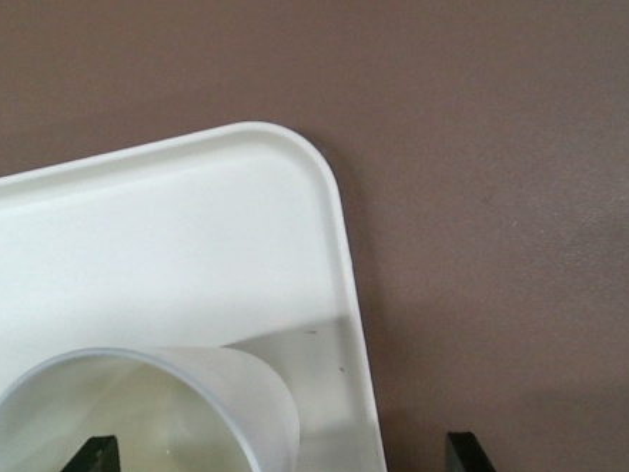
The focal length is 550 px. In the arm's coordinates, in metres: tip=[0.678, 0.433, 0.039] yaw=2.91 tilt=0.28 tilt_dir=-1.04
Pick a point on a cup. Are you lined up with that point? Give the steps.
Cup: pixel (144, 455)
Going straight down, the gripper lands at: (282, 442)
Error right in the image ≈ -0.056 m
Error up in the image ≈ -0.013 m
Image right, in the arm's axes = (cos(yaw), sin(yaw)) = (cos(2.91), sin(2.91)) = (-0.973, 0.230)
Image up, in the arm's axes = (-sin(yaw), cos(yaw)) = (-0.230, -0.973)
Move = error right × image right + error up × image up = -0.056 × (-0.973, 0.230) + (-0.013) × (-0.230, -0.973) = (0.057, 0.000) m
Goal = tip + move = (0.678, 0.433) + (0.057, 0.000) = (0.735, 0.433) m
Length of the move = √(0.057² + 0.000²) = 0.057 m
Lined up (within 0.02 m)? 0.057 ≥ 0.02, so no
